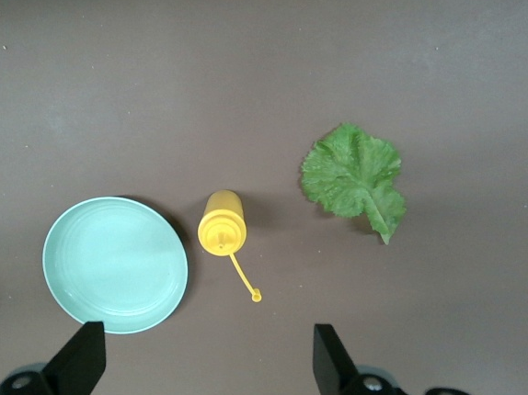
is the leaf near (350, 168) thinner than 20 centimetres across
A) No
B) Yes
B
